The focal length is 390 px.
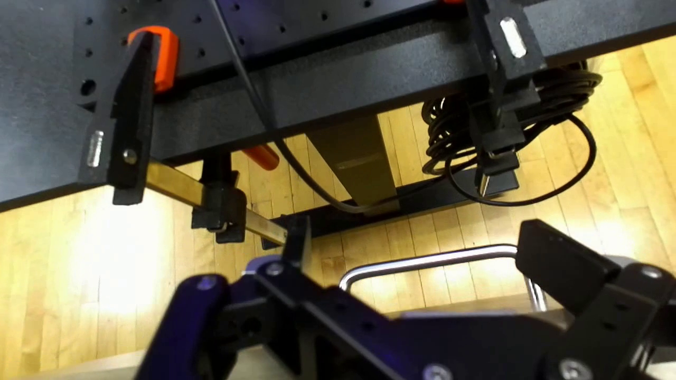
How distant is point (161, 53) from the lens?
0.729ft

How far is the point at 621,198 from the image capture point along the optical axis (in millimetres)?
878

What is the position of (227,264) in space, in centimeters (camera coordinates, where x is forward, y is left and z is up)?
(102.5, 30.2, -21.0)

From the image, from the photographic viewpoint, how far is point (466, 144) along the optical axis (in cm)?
28.8

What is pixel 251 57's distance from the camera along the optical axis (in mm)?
223

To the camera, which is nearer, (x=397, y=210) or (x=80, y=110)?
(x=80, y=110)

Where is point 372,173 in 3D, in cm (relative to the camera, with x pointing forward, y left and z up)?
(57.3, -4.6, 1.8)

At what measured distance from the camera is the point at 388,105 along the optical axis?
0.22 meters

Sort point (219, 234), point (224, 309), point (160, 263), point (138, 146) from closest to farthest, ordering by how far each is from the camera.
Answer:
point (224, 309)
point (138, 146)
point (219, 234)
point (160, 263)

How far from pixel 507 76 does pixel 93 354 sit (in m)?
1.24

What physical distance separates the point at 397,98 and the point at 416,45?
33 mm

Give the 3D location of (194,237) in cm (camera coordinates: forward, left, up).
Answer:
(106.5, 40.6, -14.4)

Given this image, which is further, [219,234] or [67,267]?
[67,267]

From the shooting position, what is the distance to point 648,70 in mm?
945

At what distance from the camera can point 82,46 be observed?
24.9 centimetres

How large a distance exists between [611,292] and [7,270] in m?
1.51

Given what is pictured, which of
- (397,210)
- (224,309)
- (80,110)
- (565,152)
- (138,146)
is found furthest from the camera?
(565,152)

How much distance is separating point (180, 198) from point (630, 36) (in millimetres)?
266

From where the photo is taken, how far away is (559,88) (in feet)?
0.89

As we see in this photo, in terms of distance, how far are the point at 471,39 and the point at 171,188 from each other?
192mm

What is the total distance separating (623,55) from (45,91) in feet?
3.87

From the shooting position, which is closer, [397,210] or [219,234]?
[219,234]

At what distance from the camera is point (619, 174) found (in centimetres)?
89.3
